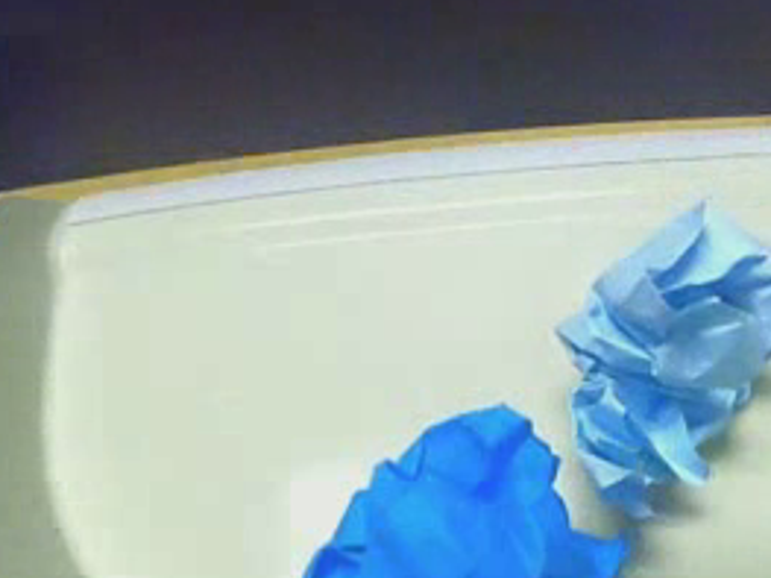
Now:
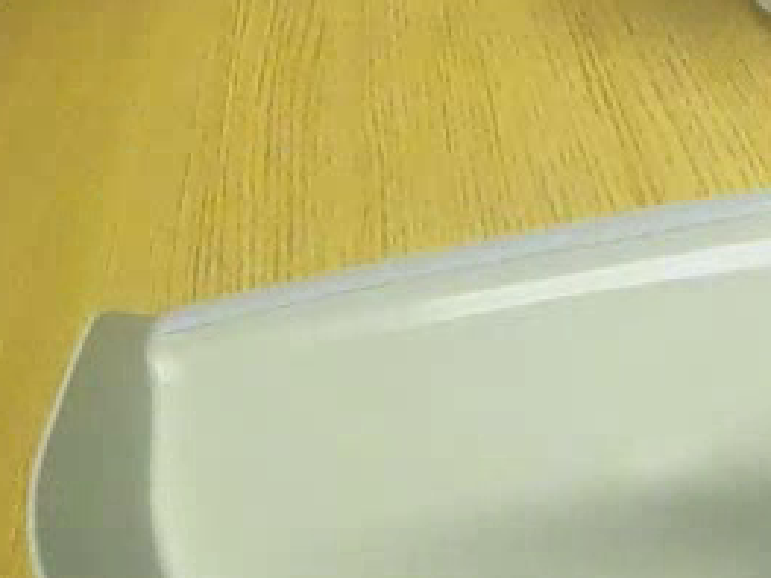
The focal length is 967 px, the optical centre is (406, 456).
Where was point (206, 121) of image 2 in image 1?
hidden
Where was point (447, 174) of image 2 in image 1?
hidden
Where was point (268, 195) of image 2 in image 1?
hidden
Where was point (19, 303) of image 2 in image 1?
hidden
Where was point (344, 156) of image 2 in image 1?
hidden
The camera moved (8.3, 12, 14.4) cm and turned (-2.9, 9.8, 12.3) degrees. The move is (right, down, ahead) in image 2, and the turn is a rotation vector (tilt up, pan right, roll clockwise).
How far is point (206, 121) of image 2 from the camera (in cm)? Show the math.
Match in image 1: hidden, so can't triangulate
Depth ≈ 30.4 cm
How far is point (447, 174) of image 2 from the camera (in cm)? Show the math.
Match in image 1: hidden, so can't triangulate
Depth ≈ 25.3 cm
